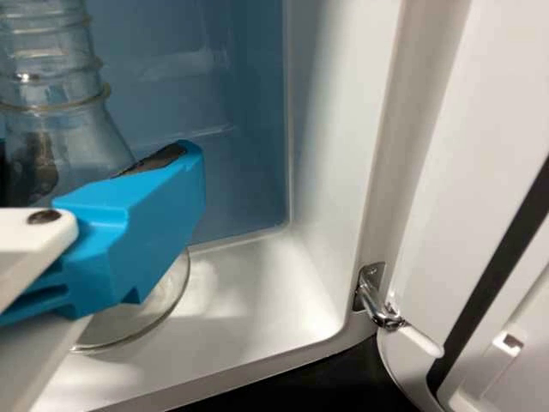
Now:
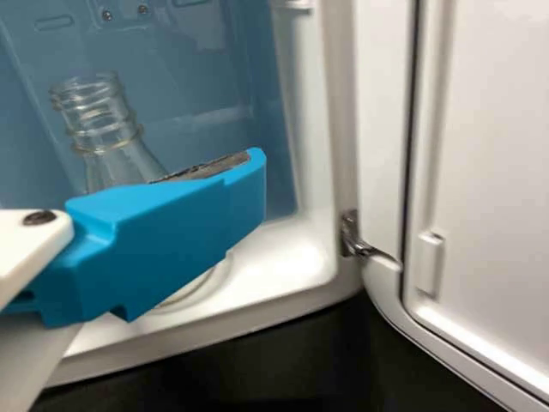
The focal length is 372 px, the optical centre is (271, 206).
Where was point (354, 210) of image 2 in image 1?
[380, 263]
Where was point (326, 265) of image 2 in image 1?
[330, 316]
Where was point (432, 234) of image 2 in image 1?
[506, 337]
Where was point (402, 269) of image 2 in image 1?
[443, 356]
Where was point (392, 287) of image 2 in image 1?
[422, 368]
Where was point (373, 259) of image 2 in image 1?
[401, 332]
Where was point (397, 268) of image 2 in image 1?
[434, 351]
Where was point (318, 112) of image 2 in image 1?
[353, 135]
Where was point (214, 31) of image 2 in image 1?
out of view
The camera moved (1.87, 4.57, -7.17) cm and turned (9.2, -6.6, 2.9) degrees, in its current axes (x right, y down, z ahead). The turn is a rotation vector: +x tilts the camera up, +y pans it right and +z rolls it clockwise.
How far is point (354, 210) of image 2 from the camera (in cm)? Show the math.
Match in image 1: (380, 263)
Lens distortion: small
With the camera's turn undone = (380, 263) rotated by (-9.2, 6.6, -2.9) degrees = (438, 323)
Parallax in y = 323 - 210 = 113 px
Pixels from centre = 323 - 206 = 117 px
Depth = (focal length * move down - pixels from centre * move ahead) / parallax = (372 * 4.57 - 117 * (-7.17)) / 113 = (1700.04 - (-838.89)) / 113 = 2538.93 / 113 = 22.5 cm
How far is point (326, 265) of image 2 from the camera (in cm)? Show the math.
Match in image 1: (330, 316)
Lens distortion: small
With the camera's turn undone = (330, 316) rotated by (-9.2, 6.6, -2.9) degrees = (388, 384)
Parallax in y = 384 - 265 = 119 px
Pixels from centre = 384 - 206 = 178 px
Depth = (focal length * move down - pixels from centre * move ahead) / parallax = (372 * 4.57 - 178 * (-7.17)) / 119 = (1700.04 - (-1276.26)) / 119 = 2976.3 / 119 = 25.0 cm
